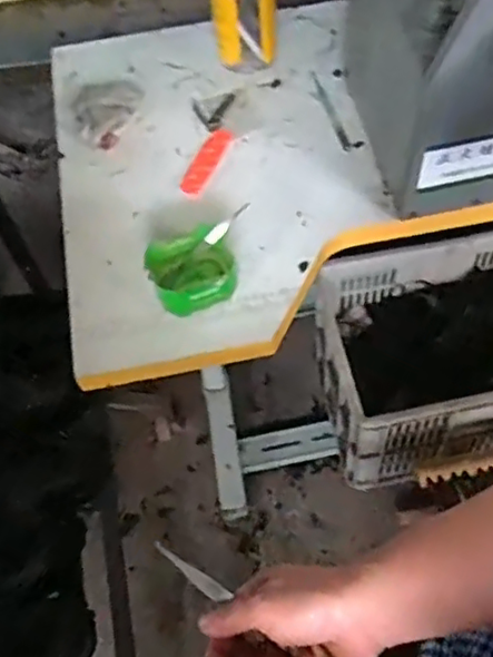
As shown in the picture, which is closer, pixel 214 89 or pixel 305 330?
pixel 214 89

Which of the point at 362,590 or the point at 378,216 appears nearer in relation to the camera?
the point at 362,590

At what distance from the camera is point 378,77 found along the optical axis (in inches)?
32.37

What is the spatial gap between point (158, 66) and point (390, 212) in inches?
16.37

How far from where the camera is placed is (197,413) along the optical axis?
4.994 ft

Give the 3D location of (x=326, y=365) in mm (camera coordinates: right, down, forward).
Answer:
(180, 83, 1573)

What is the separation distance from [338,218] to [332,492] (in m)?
0.816

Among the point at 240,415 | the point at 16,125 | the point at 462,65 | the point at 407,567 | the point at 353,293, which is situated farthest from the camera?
the point at 16,125

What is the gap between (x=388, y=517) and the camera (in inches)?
58.85

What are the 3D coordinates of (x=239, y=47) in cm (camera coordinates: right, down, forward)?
(-0.9, -39.3, 97.6)

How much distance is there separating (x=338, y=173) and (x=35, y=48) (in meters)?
0.590

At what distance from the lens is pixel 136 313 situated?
2.759 feet

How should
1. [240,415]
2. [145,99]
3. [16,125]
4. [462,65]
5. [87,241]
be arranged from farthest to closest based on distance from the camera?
[16,125] → [240,415] → [145,99] → [87,241] → [462,65]

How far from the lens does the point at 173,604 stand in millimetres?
1414

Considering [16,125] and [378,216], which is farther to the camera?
[16,125]

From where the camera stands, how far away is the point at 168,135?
96.2 centimetres

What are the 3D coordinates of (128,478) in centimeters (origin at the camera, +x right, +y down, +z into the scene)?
(-25.9, 32.8, 155.5)

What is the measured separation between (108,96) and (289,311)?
428 mm

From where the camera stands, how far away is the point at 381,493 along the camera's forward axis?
4.941ft

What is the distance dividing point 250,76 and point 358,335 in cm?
62.9

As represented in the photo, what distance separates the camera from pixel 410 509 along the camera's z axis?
58.91 inches

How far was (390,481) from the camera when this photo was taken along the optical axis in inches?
57.84

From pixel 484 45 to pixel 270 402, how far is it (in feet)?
3.693
